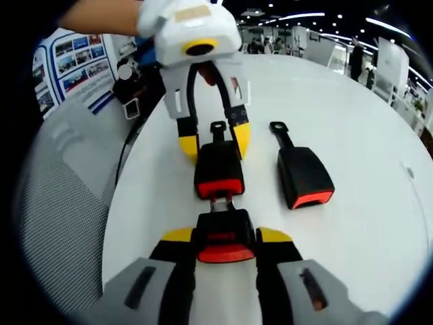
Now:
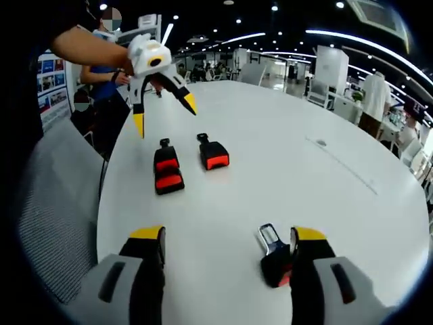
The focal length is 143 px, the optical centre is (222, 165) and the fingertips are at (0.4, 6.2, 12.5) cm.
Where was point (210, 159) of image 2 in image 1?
[302, 195]
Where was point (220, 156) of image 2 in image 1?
[320, 191]
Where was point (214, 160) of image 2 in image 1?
[308, 197]
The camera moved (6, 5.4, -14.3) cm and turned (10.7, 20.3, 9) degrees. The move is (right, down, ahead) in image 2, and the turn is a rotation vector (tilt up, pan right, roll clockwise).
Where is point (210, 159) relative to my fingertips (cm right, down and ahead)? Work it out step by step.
Same point in image 1: (302, 195)
Lens distortion: noticeable, but triangulation still works here
With the camera's turn undone = (302, 195) rotated by (-10.7, -20.3, -9) degrees = (252, 210)
Shift in y = 210 − 159 = 51 px
Pixels from centre = 210 − 165 = 45 px
Depth = (focal length × move down − pixels from centre × move ahead) ÷ shift = (143 × 5.4 − 45 × (-14.3)) ÷ 51 = (772.2 − (-643.5)) ÷ 51 = 1415.7 ÷ 51 = 27.8 cm
Right of the camera = (x − centre x) × depth ÷ focal length = (210 − 222) × 27.8 ÷ 143 = -2.3 cm
Down from the camera = (y − centre y) × depth ÷ focal length = (159 − 165) × 27.8 ÷ 143 = -1.2 cm
Offset = (right, down, depth) − fingertips = (-2.3, -1.2, 27.8) − (0.4, 6.2, 12.5) = (-2.7, -7.4, 15.3) cm
Between the fingers? no
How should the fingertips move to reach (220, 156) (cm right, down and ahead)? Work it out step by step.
Same point in image 1: (320, 191)
Lens distortion: noticeable, but triangulation still works here
With the camera's turn undone = (320, 191) rotated by (-10.7, -20.3, -9) degrees = (265, 203)
Shift in y = 203 − 156 = 47 px
Pixels from centre = 203 − 165 = 38 px
Depth = (focal length × move down − pixels from centre × move ahead) ÷ shift = (143 × 5.4 − 38 × (-14.3)) ÷ 47 = (772.2 − (-543.4)) ÷ 47 = 1315.6 ÷ 47 = 28.0 cm
Right of the camera = (x − centre x) × depth ÷ focal length = (220 − 222) × 28.0 ÷ 143 = -0.4 cm
Down from the camera = (y − centre y) × depth ÷ focal length = (156 − 165) × 28.0 ÷ 143 = -1.8 cm
Offset = (right, down, depth) − fingertips = (-0.4, -1.8, 28.0) − (0.4, 6.2, 12.5) = (-0.8, -8.0, 15.5) cm
Between the fingers? no
